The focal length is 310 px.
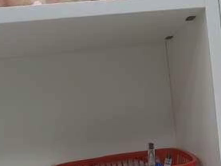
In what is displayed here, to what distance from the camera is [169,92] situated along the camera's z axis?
62.7 cm

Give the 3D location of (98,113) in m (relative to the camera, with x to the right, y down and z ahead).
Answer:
(-0.022, 0.061, 0.619)

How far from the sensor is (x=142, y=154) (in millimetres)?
606

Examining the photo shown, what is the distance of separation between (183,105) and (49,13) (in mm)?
280

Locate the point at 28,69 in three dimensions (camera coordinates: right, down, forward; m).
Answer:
(-0.151, -0.022, 0.619)

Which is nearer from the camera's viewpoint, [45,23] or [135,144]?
[45,23]

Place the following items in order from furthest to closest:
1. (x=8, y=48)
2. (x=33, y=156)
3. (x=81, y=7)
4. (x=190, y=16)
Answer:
(x=33, y=156) > (x=8, y=48) > (x=190, y=16) > (x=81, y=7)

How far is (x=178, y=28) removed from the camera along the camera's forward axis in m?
0.512

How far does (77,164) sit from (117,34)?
25.9 cm

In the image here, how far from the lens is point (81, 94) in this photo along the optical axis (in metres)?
0.620

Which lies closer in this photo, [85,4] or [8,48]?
[85,4]

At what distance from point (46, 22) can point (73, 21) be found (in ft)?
0.106

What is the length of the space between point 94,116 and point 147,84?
12.2cm

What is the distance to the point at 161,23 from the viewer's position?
468 mm

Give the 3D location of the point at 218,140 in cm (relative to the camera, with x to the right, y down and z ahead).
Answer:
(14.1, 7.4, 38.9)

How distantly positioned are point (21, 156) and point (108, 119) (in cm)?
18.1

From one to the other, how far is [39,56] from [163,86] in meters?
0.243

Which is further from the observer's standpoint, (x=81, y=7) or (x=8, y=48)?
(x=8, y=48)

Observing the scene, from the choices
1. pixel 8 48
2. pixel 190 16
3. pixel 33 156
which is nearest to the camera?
pixel 190 16

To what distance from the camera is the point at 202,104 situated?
0.443m

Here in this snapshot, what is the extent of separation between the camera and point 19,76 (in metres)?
0.618

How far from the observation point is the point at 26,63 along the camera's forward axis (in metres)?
0.620

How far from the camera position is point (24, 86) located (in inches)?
24.31
